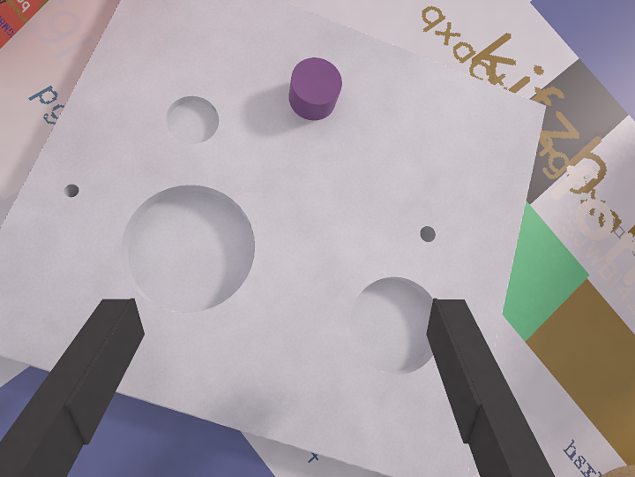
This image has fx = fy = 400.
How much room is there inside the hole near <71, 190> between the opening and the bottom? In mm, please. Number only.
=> 8
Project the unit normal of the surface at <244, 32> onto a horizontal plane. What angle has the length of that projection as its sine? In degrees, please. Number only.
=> 0
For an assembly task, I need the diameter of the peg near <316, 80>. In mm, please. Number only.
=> 19
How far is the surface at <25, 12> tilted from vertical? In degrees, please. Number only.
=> 0
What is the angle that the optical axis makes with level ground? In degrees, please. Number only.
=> 76
